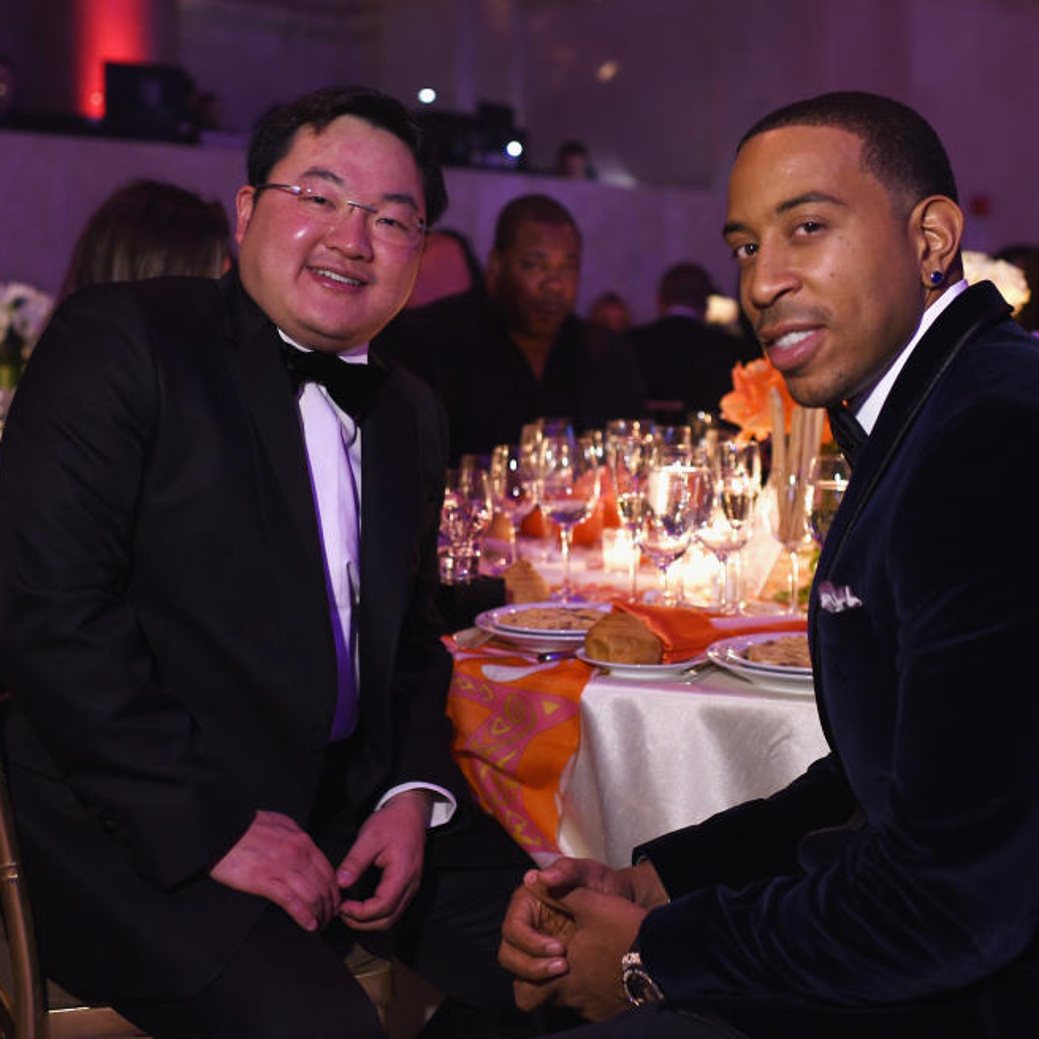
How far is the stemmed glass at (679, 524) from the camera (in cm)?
237.5
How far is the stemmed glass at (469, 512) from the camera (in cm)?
278.7
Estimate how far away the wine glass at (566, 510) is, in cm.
283.6
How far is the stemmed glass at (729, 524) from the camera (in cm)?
247.3
